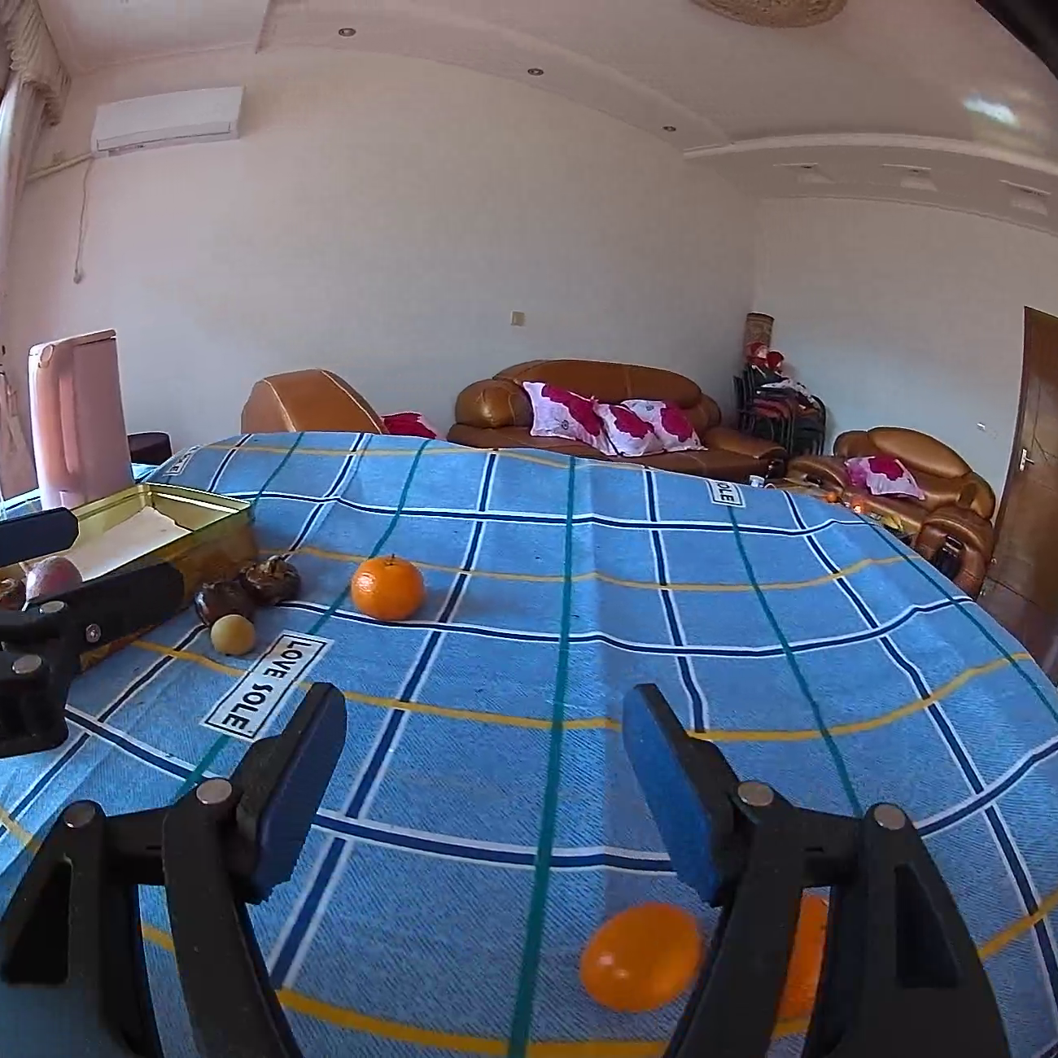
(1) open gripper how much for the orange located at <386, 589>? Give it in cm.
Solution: 4.8 cm
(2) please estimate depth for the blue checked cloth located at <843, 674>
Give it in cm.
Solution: 25.0 cm
